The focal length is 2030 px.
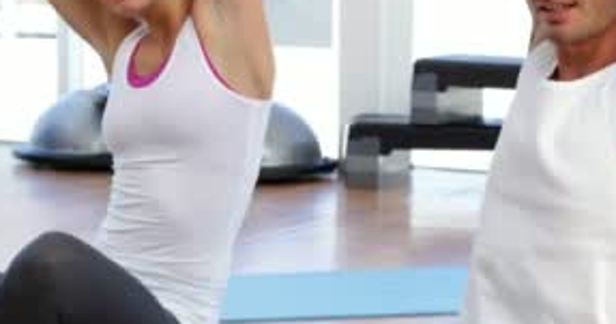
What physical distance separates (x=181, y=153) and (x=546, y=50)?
79 centimetres

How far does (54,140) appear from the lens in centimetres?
695

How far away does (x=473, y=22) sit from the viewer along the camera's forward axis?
7.06 m

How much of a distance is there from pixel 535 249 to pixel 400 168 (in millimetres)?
4606

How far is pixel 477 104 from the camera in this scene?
22.0 feet

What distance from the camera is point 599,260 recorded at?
87.7 inches

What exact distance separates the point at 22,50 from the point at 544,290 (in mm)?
5809

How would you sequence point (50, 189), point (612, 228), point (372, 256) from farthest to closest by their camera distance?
point (50, 189), point (372, 256), point (612, 228)

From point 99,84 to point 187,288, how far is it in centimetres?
435

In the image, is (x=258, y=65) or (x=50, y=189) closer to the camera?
(x=258, y=65)

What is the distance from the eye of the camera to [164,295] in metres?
3.10

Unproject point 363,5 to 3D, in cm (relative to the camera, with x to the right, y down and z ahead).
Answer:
(19, -54, 704)

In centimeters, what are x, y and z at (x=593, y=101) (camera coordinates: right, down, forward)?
(32, -7, 229)

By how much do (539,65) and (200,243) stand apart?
840mm

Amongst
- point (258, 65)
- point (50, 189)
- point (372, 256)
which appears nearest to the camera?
point (258, 65)

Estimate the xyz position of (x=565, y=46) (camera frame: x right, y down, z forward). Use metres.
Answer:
(0.30, -0.13, 2.37)

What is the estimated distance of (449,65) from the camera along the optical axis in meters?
6.59

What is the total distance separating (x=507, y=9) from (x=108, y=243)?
13.0 feet

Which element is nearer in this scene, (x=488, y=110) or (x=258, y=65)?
(x=258, y=65)

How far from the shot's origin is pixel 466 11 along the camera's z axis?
7058mm

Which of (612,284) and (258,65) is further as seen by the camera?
(258,65)

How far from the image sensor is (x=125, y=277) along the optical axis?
295 cm

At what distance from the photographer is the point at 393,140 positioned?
21.9ft
